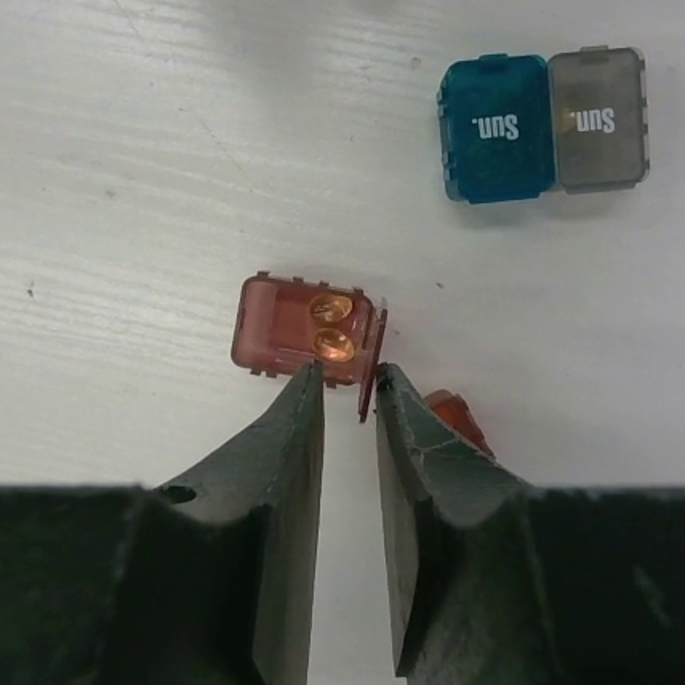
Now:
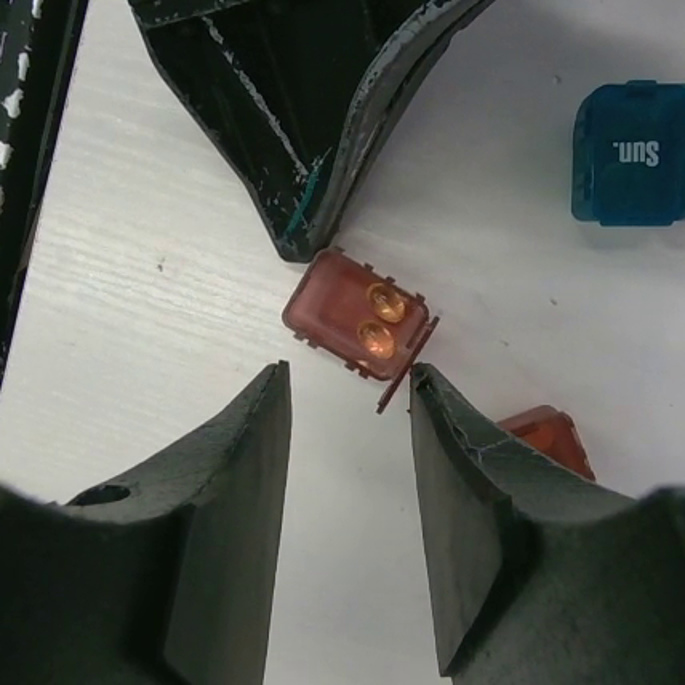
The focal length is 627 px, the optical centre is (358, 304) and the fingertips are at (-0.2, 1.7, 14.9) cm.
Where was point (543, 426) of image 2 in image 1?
[441, 411]
